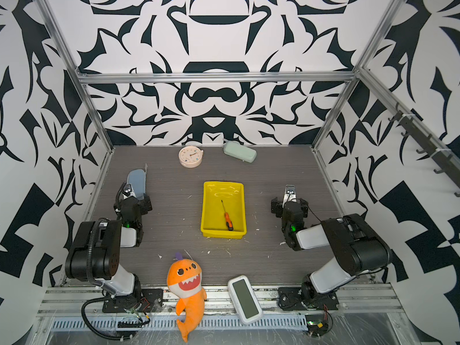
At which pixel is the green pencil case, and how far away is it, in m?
(247, 154), 1.167 m
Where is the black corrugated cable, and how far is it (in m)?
(82, 308), 0.664 m
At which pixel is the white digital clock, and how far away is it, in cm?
(248, 308), 69.9 cm
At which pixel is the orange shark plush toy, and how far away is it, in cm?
(184, 278), 72.1 cm
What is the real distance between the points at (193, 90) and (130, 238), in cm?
70.8
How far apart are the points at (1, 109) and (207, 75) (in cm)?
72.3
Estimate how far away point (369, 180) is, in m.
0.882
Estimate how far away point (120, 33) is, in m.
0.832
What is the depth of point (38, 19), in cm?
75.4
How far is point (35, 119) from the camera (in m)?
0.736
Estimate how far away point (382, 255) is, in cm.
46.5
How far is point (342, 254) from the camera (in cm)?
48.8
